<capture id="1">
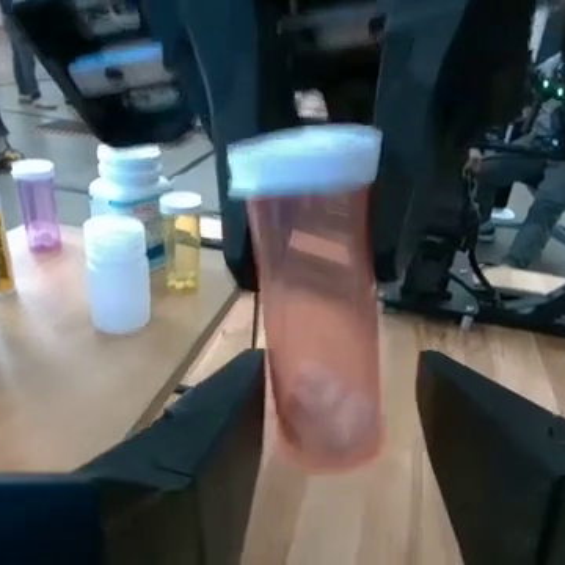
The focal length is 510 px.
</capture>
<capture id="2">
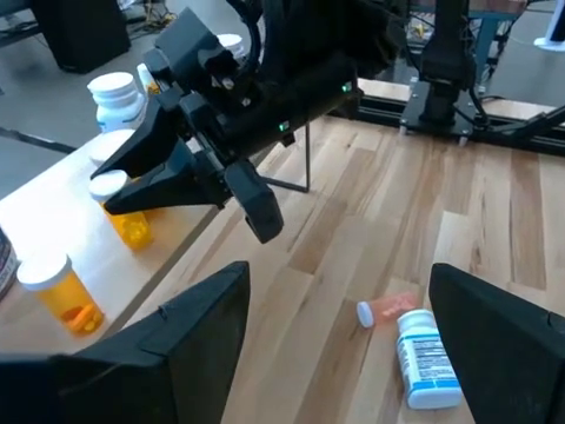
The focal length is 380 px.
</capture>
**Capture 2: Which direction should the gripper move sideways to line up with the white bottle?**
left

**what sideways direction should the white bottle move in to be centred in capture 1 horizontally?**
right

